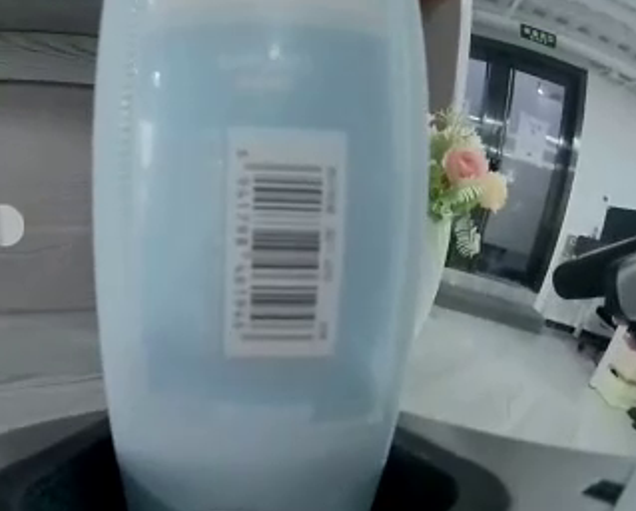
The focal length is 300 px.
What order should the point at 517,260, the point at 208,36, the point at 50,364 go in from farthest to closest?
the point at 517,260 > the point at 50,364 > the point at 208,36

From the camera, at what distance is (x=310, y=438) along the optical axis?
62 mm

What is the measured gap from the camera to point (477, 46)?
106.39 inches

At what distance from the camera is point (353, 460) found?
0.067 m

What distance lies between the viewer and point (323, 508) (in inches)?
2.64

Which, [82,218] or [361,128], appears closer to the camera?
[361,128]

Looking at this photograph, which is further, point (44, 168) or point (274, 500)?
point (44, 168)

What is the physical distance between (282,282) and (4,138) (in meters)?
0.370

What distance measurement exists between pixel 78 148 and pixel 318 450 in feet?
1.196

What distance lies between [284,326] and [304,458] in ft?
0.112

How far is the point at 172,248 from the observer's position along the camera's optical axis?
0.051 m

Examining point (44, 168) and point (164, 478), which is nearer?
point (164, 478)

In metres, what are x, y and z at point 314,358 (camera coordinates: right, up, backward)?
(0.000, -0.021, -0.060)

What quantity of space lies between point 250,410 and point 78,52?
36.7cm

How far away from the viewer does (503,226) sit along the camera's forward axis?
304.2 cm

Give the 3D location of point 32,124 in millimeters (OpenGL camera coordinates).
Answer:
(-293, 147, -214)

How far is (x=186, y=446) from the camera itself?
0.187 feet

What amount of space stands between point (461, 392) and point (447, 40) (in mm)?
488

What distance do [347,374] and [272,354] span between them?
0.056ft

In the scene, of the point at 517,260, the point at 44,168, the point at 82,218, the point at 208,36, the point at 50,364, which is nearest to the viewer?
the point at 208,36

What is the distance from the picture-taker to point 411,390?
1.096 ft

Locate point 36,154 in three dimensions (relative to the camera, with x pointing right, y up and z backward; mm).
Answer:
(-296, 116, -226)

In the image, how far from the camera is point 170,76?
47 mm
